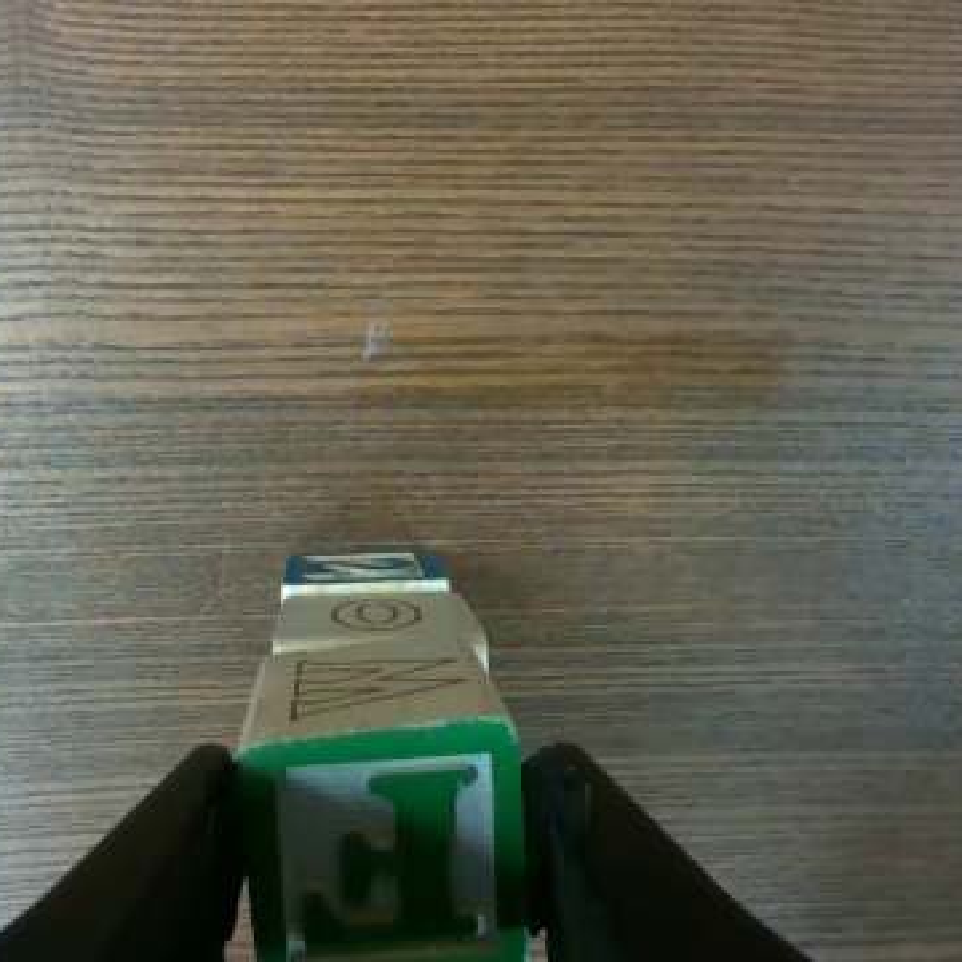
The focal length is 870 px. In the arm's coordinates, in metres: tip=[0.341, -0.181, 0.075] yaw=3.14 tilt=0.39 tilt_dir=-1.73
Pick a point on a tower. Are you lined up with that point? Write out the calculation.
Tower: pixel (372, 672)
Where the gripper would land: (386, 790)
Gap right in the picture ≈ -0.001 m
Gap up in the picture ≈ 0.009 m
Picture right, in the arm's axes = (cos(yaw), sin(yaw)) = (cos(3.14), sin(3.14)) = (-1.000, 0.002)
Picture up, in the arm's axes = (-sin(yaw), cos(yaw)) = (-0.002, -1.000)
Move = gap right × picture right + gap up × picture up = -0.001 × (-1.000, 0.002) + 0.009 × (-0.002, -1.000) = (0.001, -0.009) m
Target = tip + move = (0.341, -0.181) + (0.001, -0.009) = (0.342, -0.190) m
Length of the move = √(0.001² + (-0.009)²) = 0.009 m
Lined up (within 0.02 m)? 0.009 < 0.02, so yes
